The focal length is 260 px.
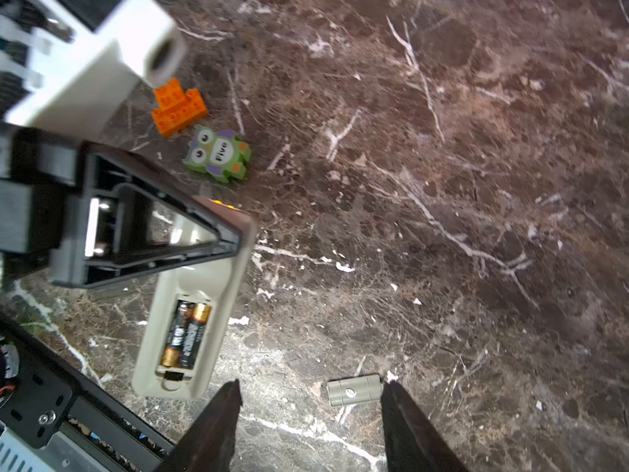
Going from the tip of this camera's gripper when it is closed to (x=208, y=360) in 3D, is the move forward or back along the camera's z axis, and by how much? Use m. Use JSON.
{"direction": "forward", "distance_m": 0.086}

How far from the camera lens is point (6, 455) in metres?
0.281

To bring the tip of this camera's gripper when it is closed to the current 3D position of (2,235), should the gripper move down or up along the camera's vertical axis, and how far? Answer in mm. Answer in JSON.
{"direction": "up", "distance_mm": 54}

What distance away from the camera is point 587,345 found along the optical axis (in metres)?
0.274

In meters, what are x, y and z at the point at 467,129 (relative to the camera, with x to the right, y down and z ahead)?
(0.179, -0.116, 0.318)

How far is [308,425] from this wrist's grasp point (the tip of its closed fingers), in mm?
226

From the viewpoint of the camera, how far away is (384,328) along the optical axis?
286mm

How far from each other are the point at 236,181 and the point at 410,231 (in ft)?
0.696

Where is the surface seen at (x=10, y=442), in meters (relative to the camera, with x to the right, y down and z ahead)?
(-0.345, 0.218, 0.282)

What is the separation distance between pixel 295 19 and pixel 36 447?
0.564 m

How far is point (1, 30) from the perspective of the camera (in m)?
0.120

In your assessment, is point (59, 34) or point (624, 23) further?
point (624, 23)

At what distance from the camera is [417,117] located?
32.3 cm

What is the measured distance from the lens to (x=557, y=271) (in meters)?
0.287

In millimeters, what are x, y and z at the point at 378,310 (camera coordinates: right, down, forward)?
(70, 77, 289)

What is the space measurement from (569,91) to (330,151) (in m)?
0.285

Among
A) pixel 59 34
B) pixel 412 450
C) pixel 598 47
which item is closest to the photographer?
pixel 412 450

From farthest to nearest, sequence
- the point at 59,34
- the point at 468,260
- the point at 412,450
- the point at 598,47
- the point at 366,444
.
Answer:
1. the point at 598,47
2. the point at 468,260
3. the point at 366,444
4. the point at 59,34
5. the point at 412,450

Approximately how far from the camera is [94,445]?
0.279m

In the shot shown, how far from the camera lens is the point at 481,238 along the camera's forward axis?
29.7 cm

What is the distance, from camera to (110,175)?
0.127 meters

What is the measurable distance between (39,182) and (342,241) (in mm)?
246

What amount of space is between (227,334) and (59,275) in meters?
0.192

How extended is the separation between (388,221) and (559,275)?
0.186 metres

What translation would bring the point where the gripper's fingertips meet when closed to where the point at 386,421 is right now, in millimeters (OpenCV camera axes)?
(27, 4, -7)

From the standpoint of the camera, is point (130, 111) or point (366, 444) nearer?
point (366, 444)

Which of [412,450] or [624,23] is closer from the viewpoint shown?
[412,450]
